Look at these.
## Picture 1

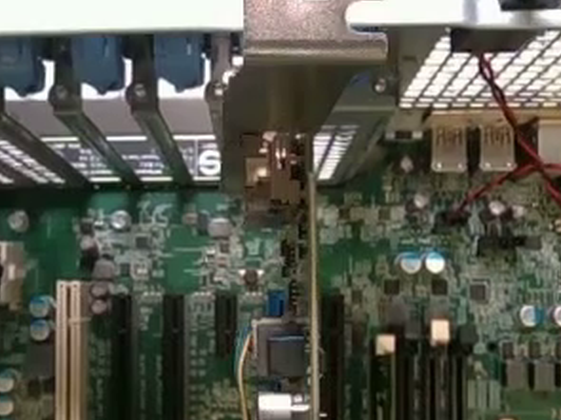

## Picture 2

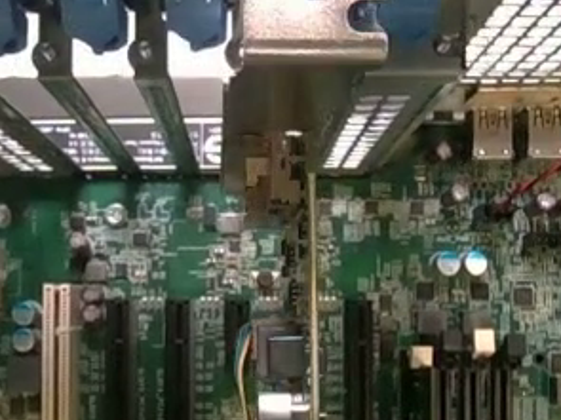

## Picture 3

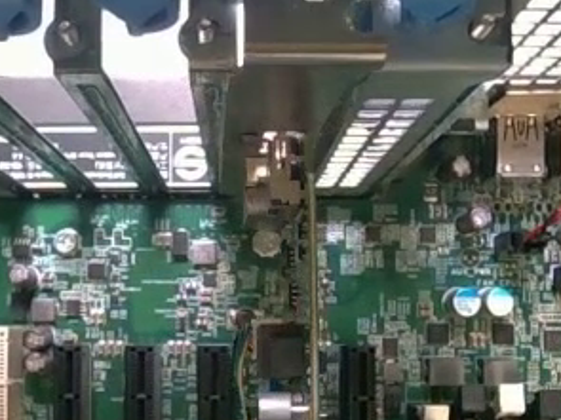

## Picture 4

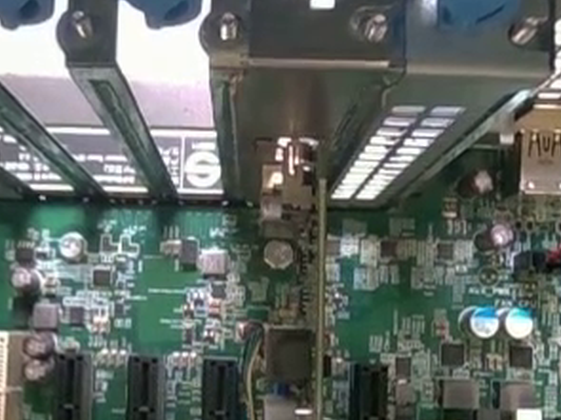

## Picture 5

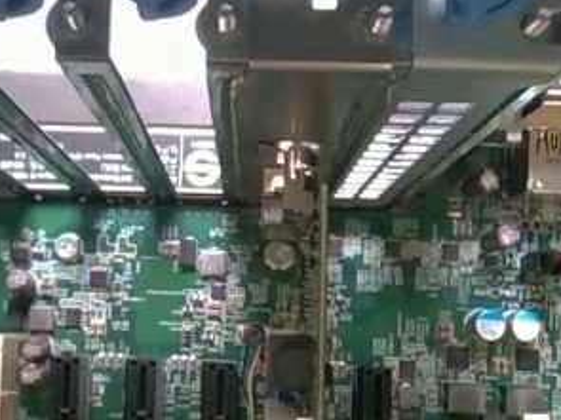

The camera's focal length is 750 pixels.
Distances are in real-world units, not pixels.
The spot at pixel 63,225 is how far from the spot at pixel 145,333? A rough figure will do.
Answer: 38 millimetres
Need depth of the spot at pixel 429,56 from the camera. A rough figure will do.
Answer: 103 millimetres
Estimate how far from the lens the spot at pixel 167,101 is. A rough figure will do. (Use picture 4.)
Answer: 129 millimetres
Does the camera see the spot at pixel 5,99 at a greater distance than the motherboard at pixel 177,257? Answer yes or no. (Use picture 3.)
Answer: No
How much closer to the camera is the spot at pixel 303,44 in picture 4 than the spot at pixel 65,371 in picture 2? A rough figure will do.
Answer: 134 millimetres
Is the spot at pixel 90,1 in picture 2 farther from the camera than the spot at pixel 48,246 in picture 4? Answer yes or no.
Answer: No
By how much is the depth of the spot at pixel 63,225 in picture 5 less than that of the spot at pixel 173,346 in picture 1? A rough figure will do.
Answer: 76 millimetres
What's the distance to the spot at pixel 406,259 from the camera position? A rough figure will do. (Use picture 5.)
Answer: 210 millimetres
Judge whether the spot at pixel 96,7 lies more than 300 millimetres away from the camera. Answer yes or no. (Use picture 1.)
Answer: No
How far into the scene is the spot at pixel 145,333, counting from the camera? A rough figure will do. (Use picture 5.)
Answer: 203 millimetres
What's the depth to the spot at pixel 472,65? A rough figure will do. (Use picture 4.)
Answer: 108 millimetres
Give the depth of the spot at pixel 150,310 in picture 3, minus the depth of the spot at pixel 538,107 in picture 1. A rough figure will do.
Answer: -58 millimetres
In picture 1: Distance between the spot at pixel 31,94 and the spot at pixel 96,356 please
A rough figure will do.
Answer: 132 millimetres
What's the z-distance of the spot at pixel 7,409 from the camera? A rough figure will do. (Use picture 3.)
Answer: 196 millimetres
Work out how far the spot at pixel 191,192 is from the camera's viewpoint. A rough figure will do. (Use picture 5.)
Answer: 203 millimetres
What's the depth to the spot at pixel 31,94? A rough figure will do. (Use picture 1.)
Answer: 194 millimetres
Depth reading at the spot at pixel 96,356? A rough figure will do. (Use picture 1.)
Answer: 291 millimetres
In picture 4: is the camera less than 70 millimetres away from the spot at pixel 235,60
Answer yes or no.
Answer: No
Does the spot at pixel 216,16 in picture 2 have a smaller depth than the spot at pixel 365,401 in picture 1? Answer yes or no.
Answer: Yes
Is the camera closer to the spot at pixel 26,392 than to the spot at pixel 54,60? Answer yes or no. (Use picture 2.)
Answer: No
